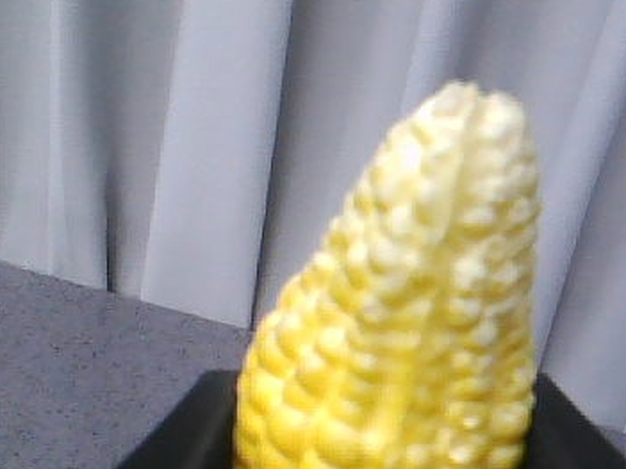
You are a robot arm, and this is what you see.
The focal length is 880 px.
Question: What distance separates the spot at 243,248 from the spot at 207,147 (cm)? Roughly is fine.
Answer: 9 centimetres.

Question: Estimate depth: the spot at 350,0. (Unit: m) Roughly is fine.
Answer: 0.62 metres.

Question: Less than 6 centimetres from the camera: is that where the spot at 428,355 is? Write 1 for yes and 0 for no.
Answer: 0

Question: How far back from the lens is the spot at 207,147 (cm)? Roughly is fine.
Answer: 70 centimetres.

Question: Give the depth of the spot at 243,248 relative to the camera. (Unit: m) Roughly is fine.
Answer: 0.74 metres.

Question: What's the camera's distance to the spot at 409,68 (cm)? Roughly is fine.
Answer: 63 centimetres.

